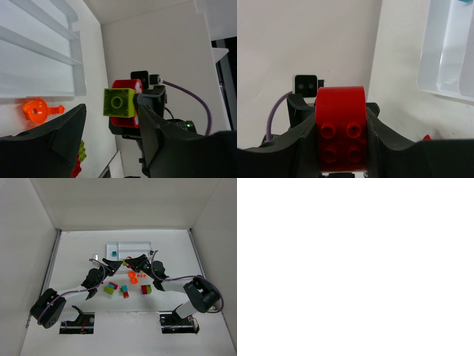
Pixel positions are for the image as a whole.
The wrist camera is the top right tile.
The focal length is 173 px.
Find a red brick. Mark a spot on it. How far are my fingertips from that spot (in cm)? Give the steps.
Where the fingertips would meet: at (344, 110), depth ≈ 14.9 cm
Red brick: at (341, 130), depth ≈ 10.7 cm
Forward = object depth - fingertip depth = 10.7 - 14.9 = -4.2 cm
Right of the fingertips ≈ -0.1 cm
Down from the fingertips ≈ 0.7 cm
Total distance = sqrt(forward^2 + right^2 + down^2) = sqrt((-4.2)^2 + (-0.1)^2 + 0.7^2) = 4.3 cm
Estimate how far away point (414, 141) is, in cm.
36.1
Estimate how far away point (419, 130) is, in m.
0.35
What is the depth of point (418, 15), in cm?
40.7
